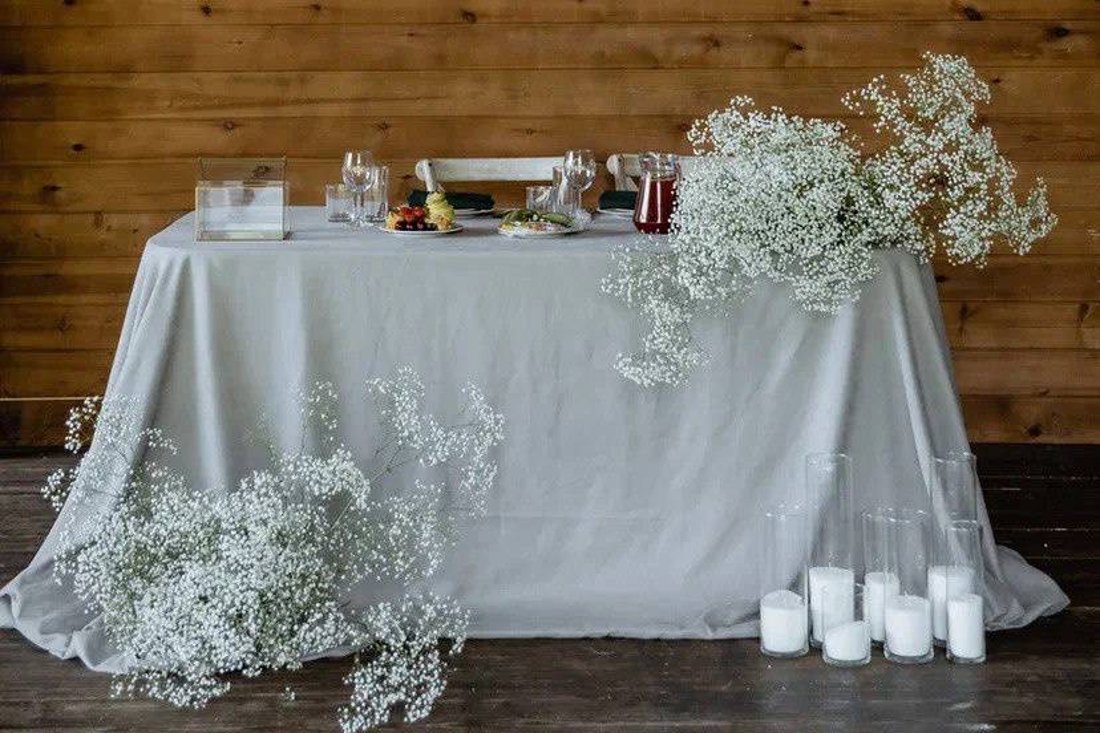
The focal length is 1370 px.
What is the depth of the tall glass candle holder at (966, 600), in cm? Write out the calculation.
Edges: (962, 521), (967, 663)
Real size ≈ 25.1 cm
Apparent size = √((967 - 962)² + (663 - 521)²) = 142 px
Depth = focal length × real size / apparent size = 1370 × 25.1 / 142 = 242.2 cm
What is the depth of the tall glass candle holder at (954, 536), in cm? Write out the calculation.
Edges: (957, 452), (944, 646)
Real size ≈ 35.1 cm
Apparent size = √((957 - 944)² + (646 - 452)²) = 194 px
Depth = focal length × real size / apparent size = 1370 × 35.1 / 194 = 247.9 cm
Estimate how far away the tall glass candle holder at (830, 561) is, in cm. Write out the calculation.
Edges: (820, 452), (820, 646)
Real size ≈ 34.8 cm
Apparent size = 646 - 452 = 194 px
Depth = focal length × real size / apparent size = 1370 × 34.8 / 194 = 245.8 cm
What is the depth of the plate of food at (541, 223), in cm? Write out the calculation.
Edges: (498, 226), (584, 226)
Real size ≈ 16.6 cm
Apparent size = 584 - 498 = 86 px
Depth = focal length × real size / apparent size = 1370 × 16.6 / 86 = 264.4 cm
